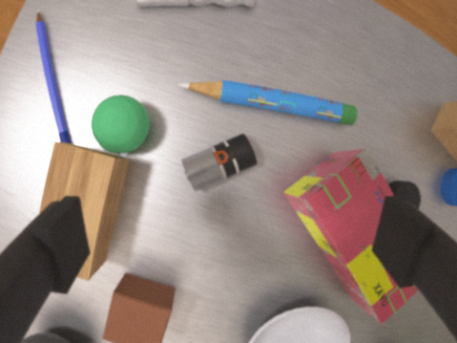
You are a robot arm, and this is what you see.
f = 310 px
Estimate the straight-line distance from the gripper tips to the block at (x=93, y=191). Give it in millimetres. The straight-line distance between the gripper tips and the block at (x=93, y=191) is 121 mm.
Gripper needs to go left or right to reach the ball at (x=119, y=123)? The ball at (x=119, y=123) is positioned to the gripper's left.
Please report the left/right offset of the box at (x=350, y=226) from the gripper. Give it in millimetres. To be in line with the box at (x=350, y=226), the fingertips should slide 85 mm to the right.
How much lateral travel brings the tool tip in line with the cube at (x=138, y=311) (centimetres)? The sideways correction needed to align the end effector with the cube at (x=138, y=311) is 5.9 cm to the left.
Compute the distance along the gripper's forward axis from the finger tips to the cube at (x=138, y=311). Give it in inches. In the pointing direction, the distance still to close between the jaws and the cube at (x=138, y=311) is 2.4 in.
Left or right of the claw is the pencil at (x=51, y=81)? Compared with the jaws, the pencil at (x=51, y=81) is off to the left.
